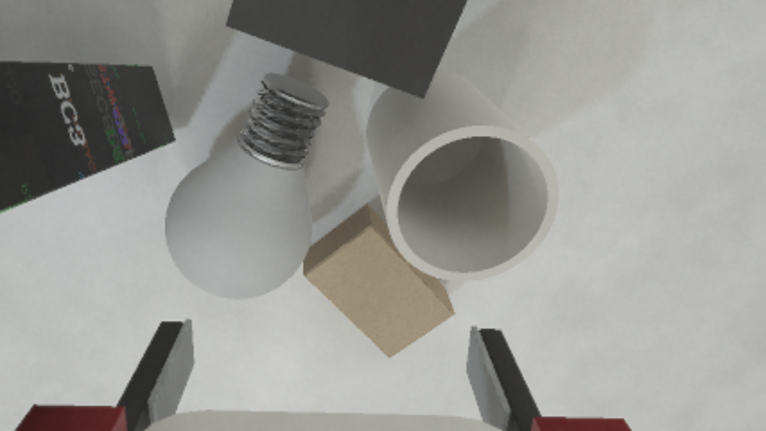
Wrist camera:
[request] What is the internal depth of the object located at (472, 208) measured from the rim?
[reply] 0.070 m
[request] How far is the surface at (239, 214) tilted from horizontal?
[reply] 33°
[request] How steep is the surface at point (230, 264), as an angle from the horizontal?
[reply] 2°
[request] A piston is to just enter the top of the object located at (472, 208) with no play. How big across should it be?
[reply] 0.046 m
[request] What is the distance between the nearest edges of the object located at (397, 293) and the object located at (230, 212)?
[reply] 0.010 m
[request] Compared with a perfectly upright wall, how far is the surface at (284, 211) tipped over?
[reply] 46°
